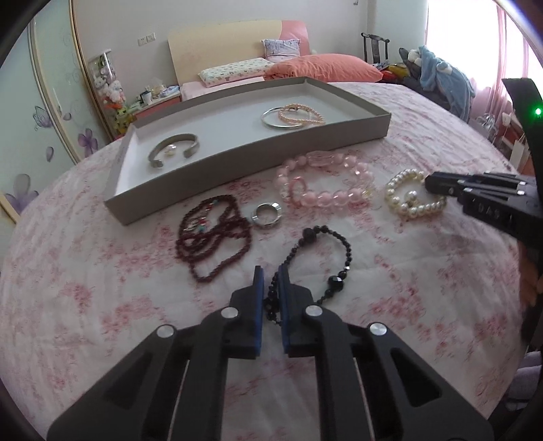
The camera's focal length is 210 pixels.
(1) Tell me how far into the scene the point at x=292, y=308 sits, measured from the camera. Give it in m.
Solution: approximately 0.084 m
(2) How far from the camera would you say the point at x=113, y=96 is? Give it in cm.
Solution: approximately 122.4 cm
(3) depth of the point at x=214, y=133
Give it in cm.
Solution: approximately 24.8 cm
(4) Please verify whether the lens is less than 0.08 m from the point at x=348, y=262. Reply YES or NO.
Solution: NO
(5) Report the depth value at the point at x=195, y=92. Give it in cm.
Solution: approximately 134.8 cm
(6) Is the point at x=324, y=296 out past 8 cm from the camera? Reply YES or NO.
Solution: YES
